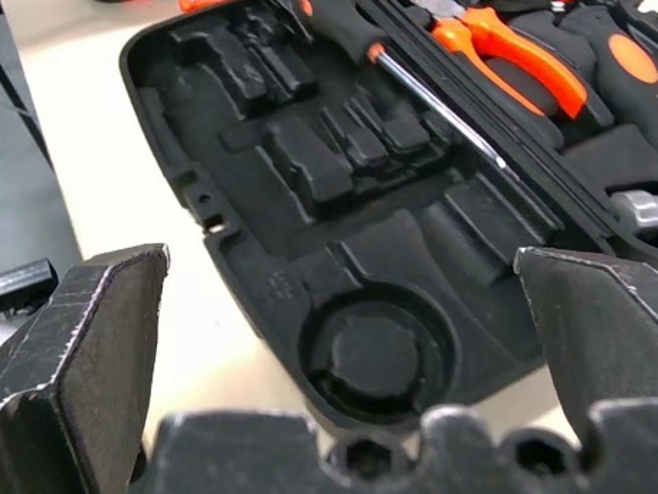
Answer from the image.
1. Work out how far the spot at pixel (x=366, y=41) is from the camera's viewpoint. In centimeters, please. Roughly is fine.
about 30 centimeters
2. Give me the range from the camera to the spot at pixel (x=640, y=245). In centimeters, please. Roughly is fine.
about 25 centimeters
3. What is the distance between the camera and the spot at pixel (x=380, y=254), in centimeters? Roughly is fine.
about 25 centimeters
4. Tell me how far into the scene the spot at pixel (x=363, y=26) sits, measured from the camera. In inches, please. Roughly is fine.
about 12 inches
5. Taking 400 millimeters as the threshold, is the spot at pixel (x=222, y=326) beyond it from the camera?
no
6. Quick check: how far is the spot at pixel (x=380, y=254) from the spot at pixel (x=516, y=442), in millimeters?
about 194 millimeters
